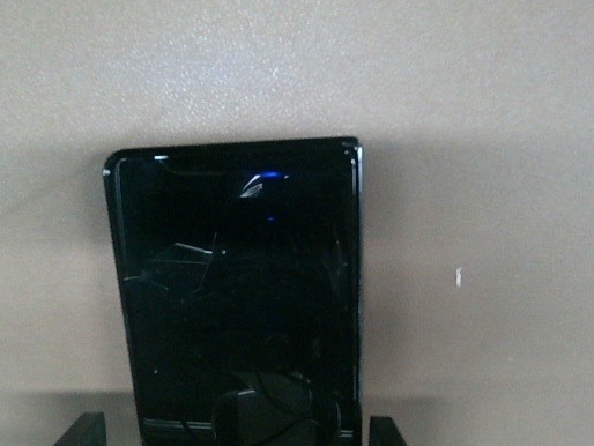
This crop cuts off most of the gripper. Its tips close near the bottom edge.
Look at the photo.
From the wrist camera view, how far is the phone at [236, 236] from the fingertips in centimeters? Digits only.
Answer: 7.9
